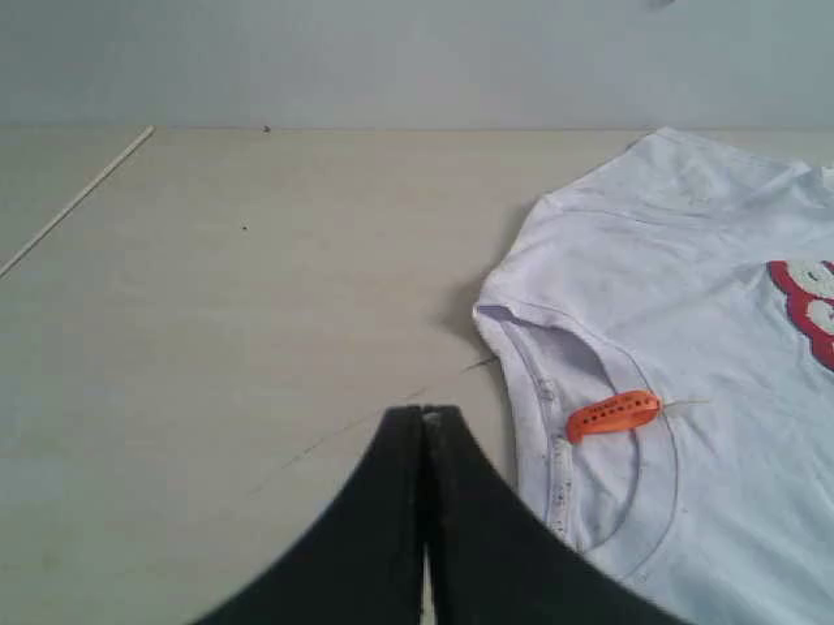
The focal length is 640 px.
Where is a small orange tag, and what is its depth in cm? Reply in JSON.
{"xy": [627, 410], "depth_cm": 33.1}
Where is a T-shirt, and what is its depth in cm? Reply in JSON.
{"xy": [673, 274], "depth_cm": 44.8}
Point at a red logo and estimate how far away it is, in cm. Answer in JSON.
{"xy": [805, 280], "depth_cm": 42.5}
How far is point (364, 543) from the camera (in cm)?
7.4
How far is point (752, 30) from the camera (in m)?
0.58
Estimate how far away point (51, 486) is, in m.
0.33
